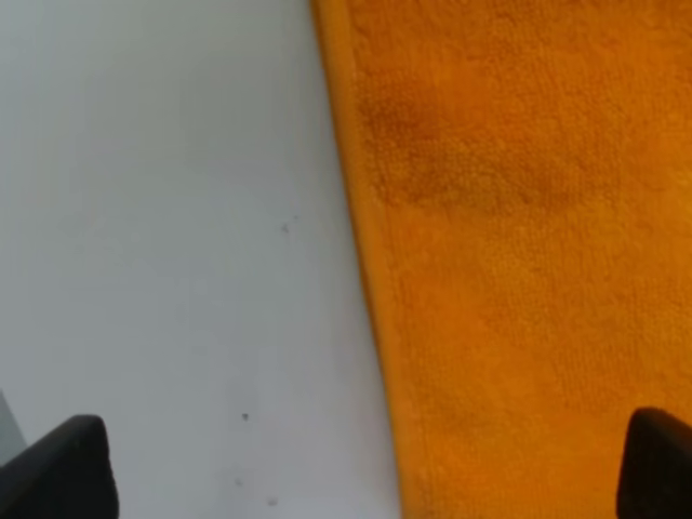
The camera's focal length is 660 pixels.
Q: How much distance lies between the surface at (135,304) and the surface at (463,55), point to point, in inches?
A: roughly 4.3 in
Q: How far back from the lens is the surface at (297,26), in inches?
A: roughly 6.3 in
Q: Looking at this photo, what's the depth of the surface at (131,266), in inches?
A: roughly 7.2 in
Q: How far off is the surface at (564,359) from whoever took this picture, in inches?
A: roughly 6.8 in
Q: Which is more close to camera, the surface at (135,304) or the surface at (463,55)?
A: the surface at (463,55)
Q: From where this photo was taken, how far away is the surface at (37,50), in inches?
A: roughly 6.6 in
Q: The surface at (105,209) is how far from the camera, in inches?
A: roughly 7.0 in
Q: Between the surface at (131,266) and the surface at (297,26), what's the distance, in inches?
A: roughly 3.1 in
